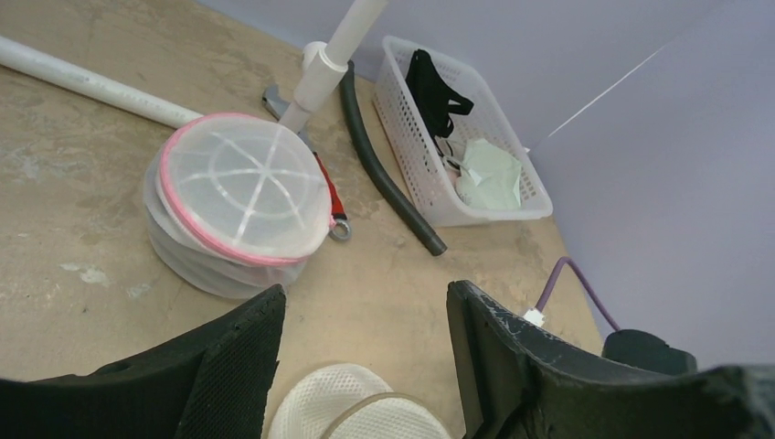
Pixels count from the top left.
Prompt: Please estimate how far the black hose located at (388, 189) lies ahead of the gripper tips along its pointing axis. [cm] A rough figure will do.
Response: 35

Prompt: What advance is still needed to bring the fingertips level with the white basket located at (440, 205)? [cm] A rough figure will do.
Response: 32

Prompt: Checking: how far is the laundry bag located at (235, 191) from my camera right now? [cm] A rough figure will do.
Response: 32

Prompt: Must the end effector translate rightward to align with the white basket located at (440, 205)? (Y/N)
Response: Y

